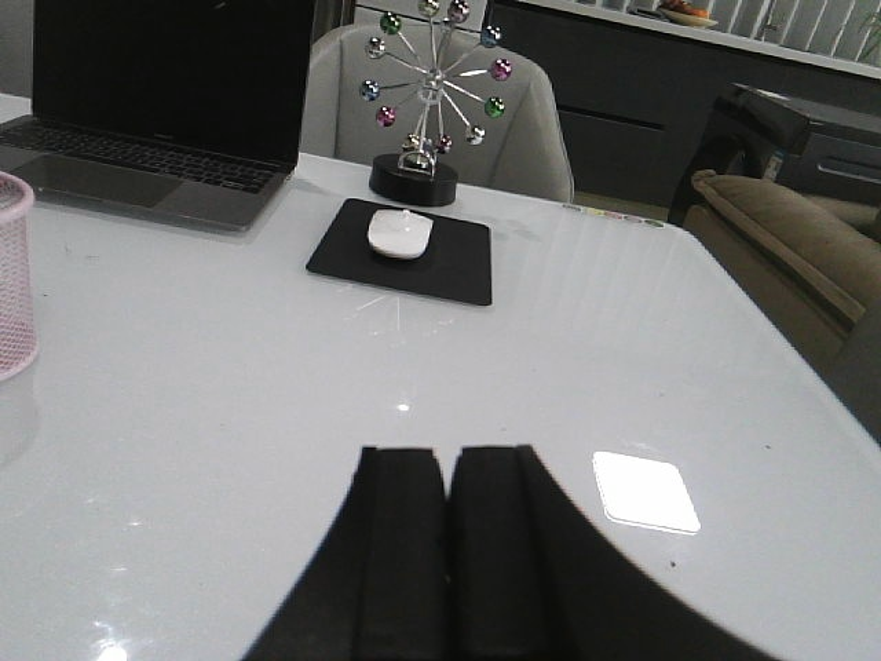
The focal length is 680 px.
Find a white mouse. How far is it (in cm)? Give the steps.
Location: (399, 234)
Edge pixels: (369, 226), (427, 240)
Size in the image = √((427 - 369)² + (240 - 226)²) = 60 px
Actual size ≈ 5.7 cm
Depth = focal length × actual size / size in the image = 680 × 5.7 / 60 = 64.6 cm
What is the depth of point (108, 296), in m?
0.481
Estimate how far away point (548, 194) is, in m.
0.952
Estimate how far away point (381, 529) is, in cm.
9.1
